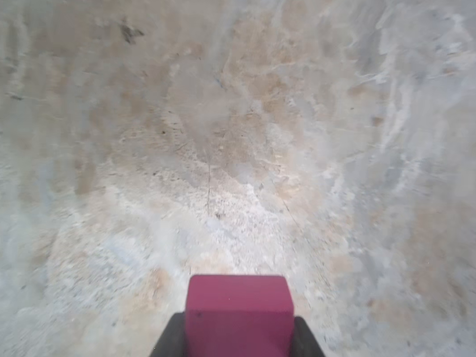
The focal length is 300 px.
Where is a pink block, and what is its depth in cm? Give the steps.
Position in the image: (239, 320)
Endpoints: (186, 337), (290, 338)
Apparent size = sqrt((290 - 186)**2 + (338 - 337)**2) = 104 px
Physical size ~ 2.7 cm
Depth = focal length * physical size / apparent size = 300 * 2.7 / 104 = 7.8 cm
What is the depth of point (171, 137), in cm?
14.1
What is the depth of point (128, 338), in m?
0.159
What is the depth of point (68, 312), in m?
0.155
